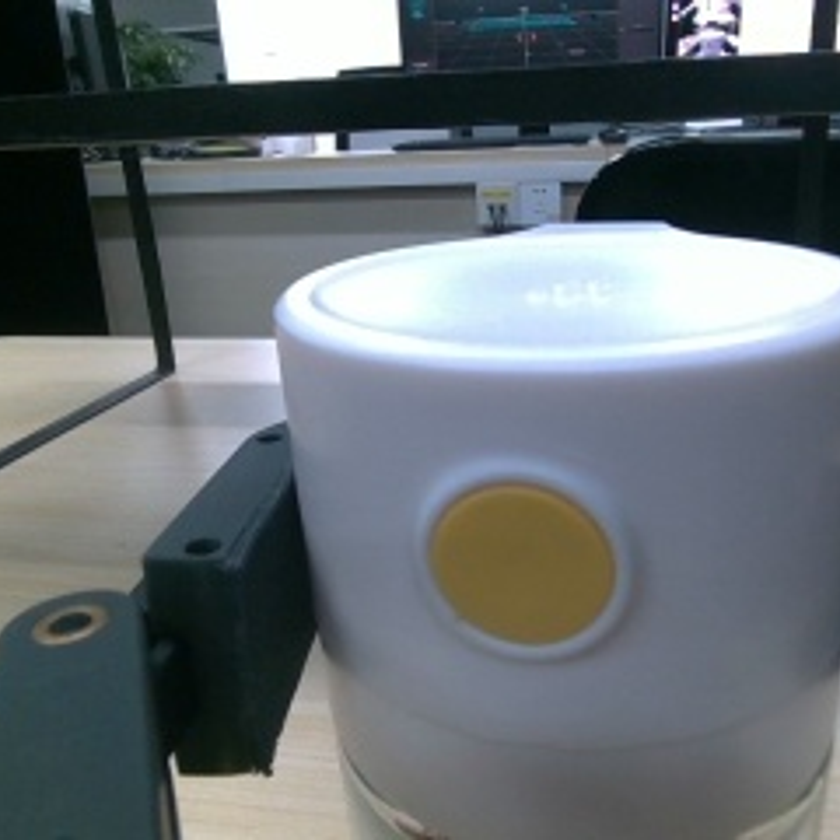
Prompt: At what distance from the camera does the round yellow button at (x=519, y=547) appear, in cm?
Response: 6.2

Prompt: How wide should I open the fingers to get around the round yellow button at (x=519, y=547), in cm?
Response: 1.5

